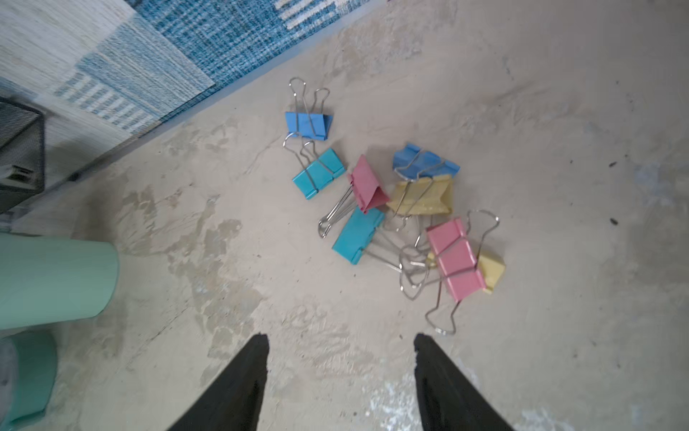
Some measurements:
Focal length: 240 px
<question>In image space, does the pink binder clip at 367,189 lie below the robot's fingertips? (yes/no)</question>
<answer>no</answer>
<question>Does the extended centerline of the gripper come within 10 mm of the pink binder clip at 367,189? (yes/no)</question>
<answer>no</answer>
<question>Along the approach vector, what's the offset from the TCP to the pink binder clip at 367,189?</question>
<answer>134 mm</answer>
